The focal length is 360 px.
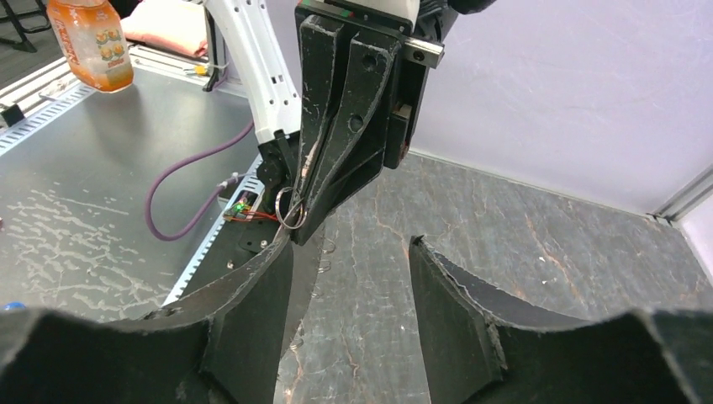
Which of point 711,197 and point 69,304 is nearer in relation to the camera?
point 69,304

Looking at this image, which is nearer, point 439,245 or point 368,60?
point 368,60

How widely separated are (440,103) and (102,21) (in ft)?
1.999

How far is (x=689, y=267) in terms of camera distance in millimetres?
651

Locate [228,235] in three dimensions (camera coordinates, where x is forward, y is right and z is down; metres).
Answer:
(0.512, -0.178, 0.045)

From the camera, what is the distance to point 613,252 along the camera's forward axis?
2.103 feet

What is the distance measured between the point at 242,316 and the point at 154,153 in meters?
0.603

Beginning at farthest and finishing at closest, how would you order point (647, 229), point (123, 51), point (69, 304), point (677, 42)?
1. point (647, 229)
2. point (123, 51)
3. point (677, 42)
4. point (69, 304)

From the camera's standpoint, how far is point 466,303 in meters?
0.081

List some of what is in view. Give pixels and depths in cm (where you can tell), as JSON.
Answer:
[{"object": "orange bottle", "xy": [88, 42], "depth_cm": 59.6}, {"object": "keyring", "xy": [290, 207]}]

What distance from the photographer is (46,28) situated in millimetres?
2103

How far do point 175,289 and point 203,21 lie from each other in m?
0.696

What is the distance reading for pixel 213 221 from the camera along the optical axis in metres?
0.524

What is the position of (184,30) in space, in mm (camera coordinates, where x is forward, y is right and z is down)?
(822, -388, -393)

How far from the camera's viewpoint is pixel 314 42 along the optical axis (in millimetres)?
180

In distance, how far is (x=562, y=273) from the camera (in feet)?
1.922

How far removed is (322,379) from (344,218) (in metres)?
0.244

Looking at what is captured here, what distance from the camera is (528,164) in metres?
0.785
